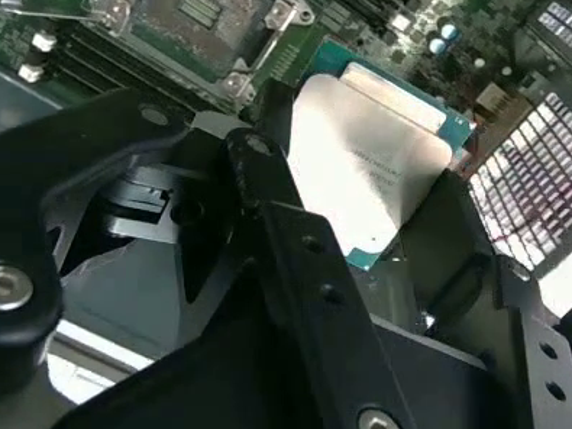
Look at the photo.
The camera's distance to the point at (327, 367) comes out to 67 millimetres.
The camera's distance to the point at (10, 200) comes out to 74 millimetres.
The camera's distance to the point at (278, 265) comes out to 80 millimetres.
The camera's distance to the point at (490, 383) comes out to 88 millimetres.
The camera's distance to the point at (42, 265) comes out to 68 millimetres.
